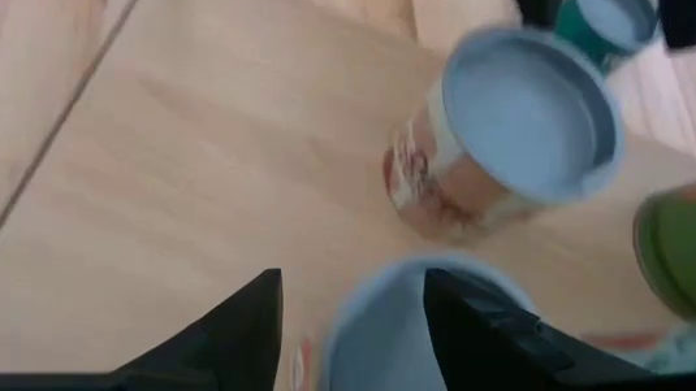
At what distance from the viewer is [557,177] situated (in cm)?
13.8

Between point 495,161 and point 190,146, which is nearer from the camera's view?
point 495,161

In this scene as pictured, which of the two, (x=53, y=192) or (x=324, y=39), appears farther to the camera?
(x=324, y=39)

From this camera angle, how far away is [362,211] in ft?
0.574

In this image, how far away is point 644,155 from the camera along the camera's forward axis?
0.755 ft

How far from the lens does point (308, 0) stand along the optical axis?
0.204 meters

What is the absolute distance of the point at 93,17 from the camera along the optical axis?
0.711 feet

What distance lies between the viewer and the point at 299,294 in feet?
0.514

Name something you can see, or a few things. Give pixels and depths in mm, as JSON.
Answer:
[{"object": "teal can", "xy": [610, 13], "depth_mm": 288}]

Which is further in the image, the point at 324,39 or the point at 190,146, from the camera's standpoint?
the point at 324,39

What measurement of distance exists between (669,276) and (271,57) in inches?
7.89

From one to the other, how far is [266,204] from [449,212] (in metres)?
0.069

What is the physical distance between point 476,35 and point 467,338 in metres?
0.105

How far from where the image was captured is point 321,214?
170mm

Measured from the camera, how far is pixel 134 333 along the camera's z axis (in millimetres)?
136

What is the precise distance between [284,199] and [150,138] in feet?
0.189

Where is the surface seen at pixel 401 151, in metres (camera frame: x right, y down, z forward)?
(0.020, -0.017, 0.164)

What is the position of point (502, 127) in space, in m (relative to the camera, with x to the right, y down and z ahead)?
(0.050, -0.022, 0.141)
